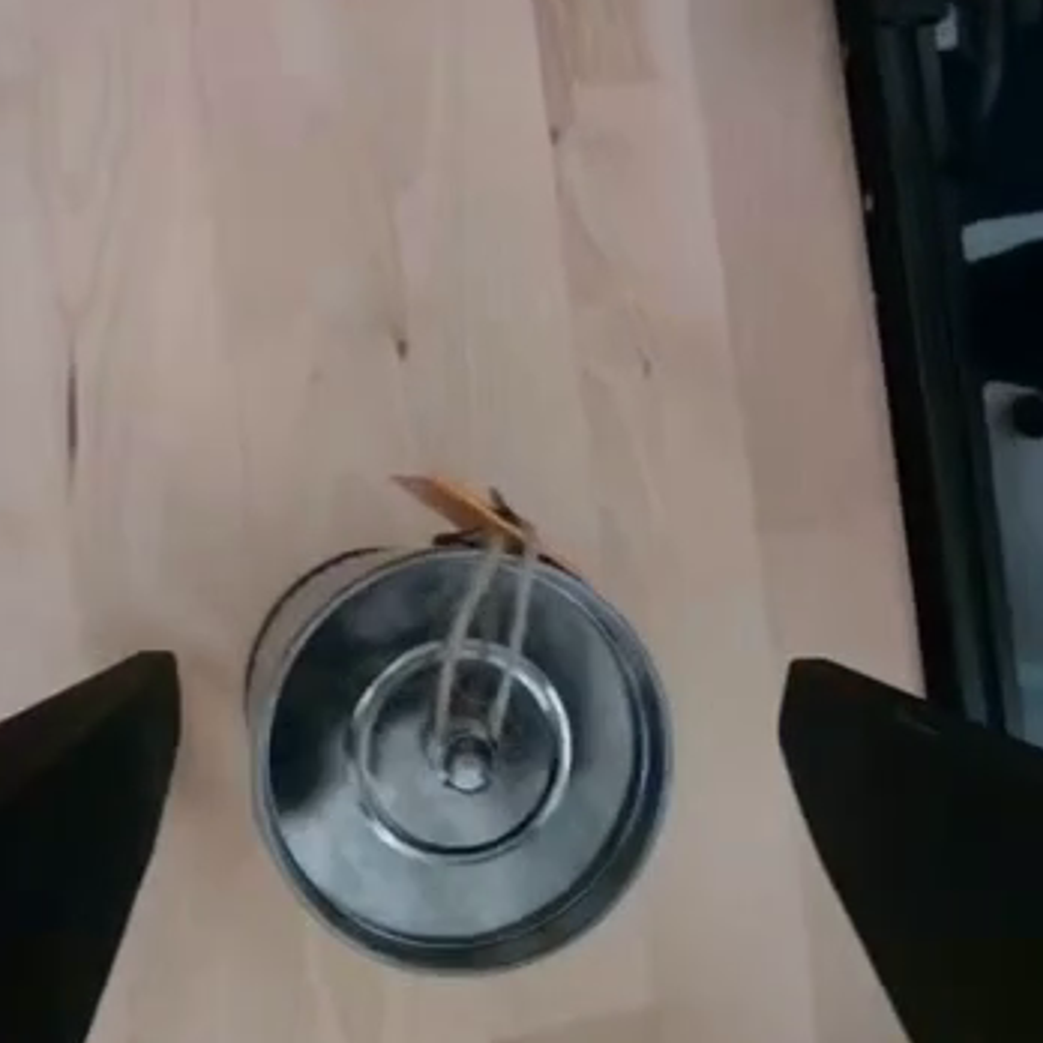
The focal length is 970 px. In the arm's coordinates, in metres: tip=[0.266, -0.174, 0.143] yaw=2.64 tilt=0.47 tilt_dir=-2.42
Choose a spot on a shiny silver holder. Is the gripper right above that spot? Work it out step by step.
Shiny silver holder: at (460, 762)
Where the gripper would land: (383, 669)
Offset right in the image: about 0.014 m
Offset up in the image: about -0.017 m
Image right, in the arm's axes = (cos(yaw), sin(yaw)) = (cos(2.64), sin(2.64)) = (-0.877, 0.481)
Image up, in the arm's axes = (-sin(yaw), cos(yaw)) = (-0.481, -0.877)
Move = offset right * image right + offset up * image up = 0.014 * (-0.877, 0.481) + (-0.017) * (-0.481, -0.877) = (-0.004, 0.022) m
Goal = tip + move = (0.266, -0.174) + (-0.004, 0.022) = (0.262, -0.152) m
Distance to move = sqrt((-0.004)^2 + 0.022^2) = 0.022 m
Lined up (within 0.02 m)? 0.022 >= 0.02, so no
